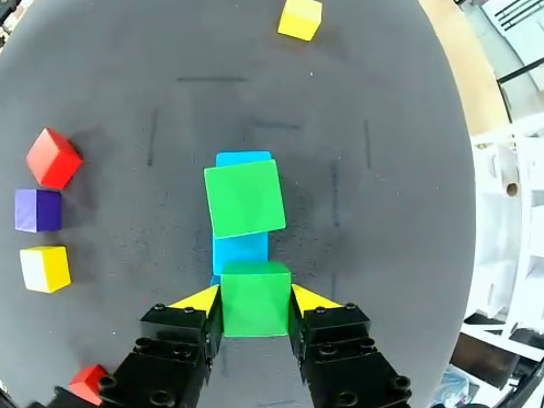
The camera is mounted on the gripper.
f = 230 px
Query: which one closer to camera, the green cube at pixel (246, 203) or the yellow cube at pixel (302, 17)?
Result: The green cube.
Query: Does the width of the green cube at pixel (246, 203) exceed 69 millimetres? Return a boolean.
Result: False
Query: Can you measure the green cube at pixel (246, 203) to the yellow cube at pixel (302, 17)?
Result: The distance is about 16.1 centimetres.
